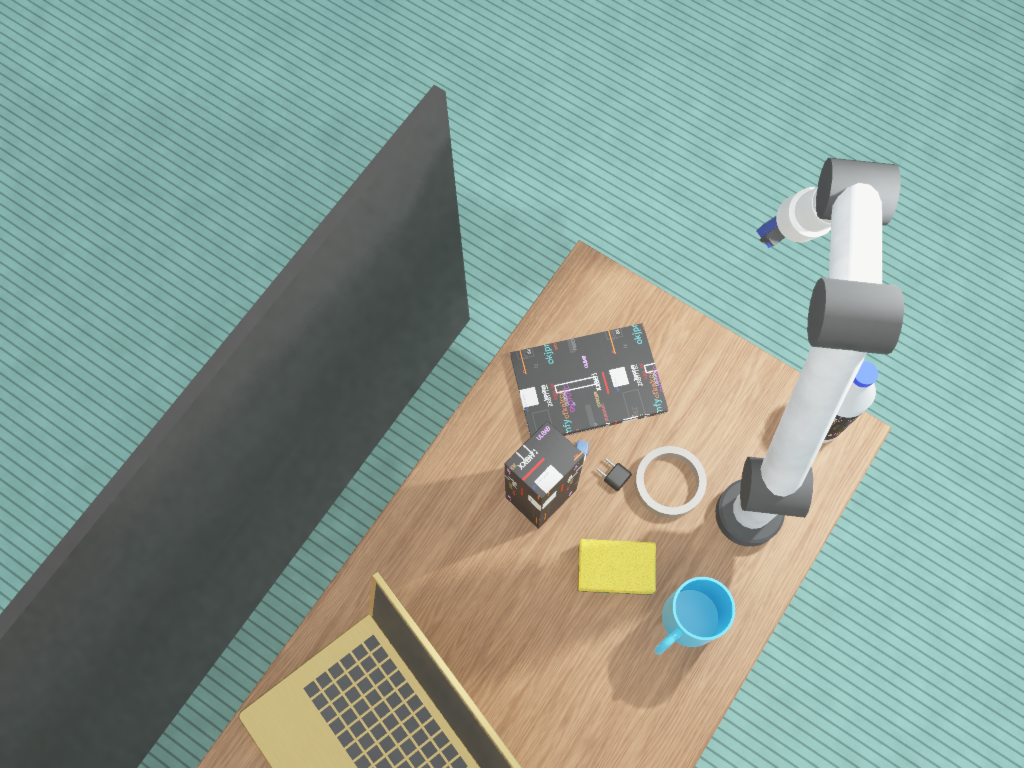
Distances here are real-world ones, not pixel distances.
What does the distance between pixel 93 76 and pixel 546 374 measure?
157.3 cm

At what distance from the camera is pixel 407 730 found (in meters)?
1.331

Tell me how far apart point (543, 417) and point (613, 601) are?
0.269m

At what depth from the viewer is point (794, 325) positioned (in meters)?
2.237

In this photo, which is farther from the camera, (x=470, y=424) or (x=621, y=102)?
(x=621, y=102)

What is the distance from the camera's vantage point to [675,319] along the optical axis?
5.010 ft

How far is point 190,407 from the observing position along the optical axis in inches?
51.57

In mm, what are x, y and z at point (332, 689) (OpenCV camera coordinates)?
(-231, 394, 1348)

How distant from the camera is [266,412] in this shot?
1.536 metres

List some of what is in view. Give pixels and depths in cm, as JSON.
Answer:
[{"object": "mug", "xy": [697, 613], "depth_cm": 138.7}, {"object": "plug", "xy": [616, 475], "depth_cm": 143.5}]

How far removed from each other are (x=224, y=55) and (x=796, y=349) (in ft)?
4.858

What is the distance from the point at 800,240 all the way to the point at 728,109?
1.168m

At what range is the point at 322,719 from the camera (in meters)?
1.337

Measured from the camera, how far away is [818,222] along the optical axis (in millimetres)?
1247

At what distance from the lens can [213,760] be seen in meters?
1.332

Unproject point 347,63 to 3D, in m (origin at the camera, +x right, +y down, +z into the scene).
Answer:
(-0.386, -0.753, 2.454)

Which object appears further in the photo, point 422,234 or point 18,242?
point 18,242

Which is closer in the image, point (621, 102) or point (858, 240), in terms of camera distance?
point (858, 240)
